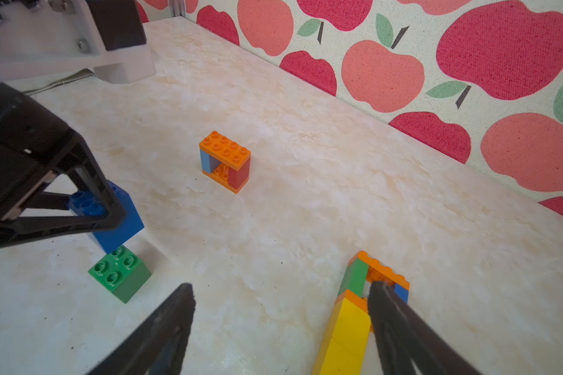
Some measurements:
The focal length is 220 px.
How far does the TCP still need to travel forward to reach the level of the green square studded brick at (119, 274)? -> 77 millimetres
Please say if the green square studded brick at (119, 274) is on the left or right of the tool. -> left
